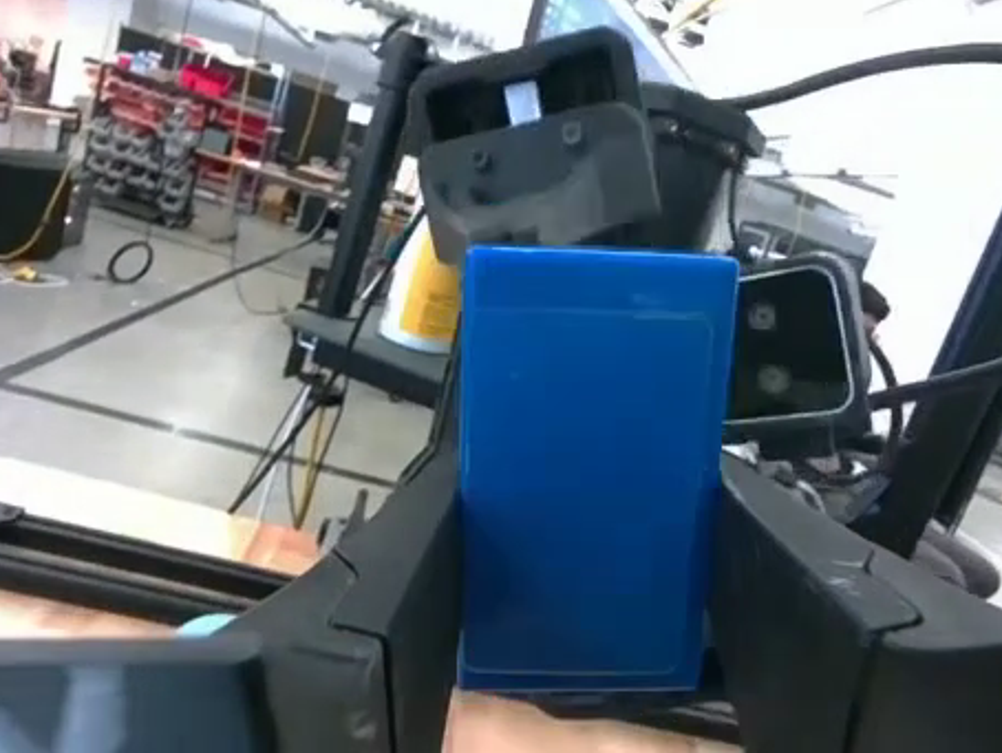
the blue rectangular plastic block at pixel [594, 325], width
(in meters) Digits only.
0.033

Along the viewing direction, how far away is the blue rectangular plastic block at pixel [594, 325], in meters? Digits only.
0.089

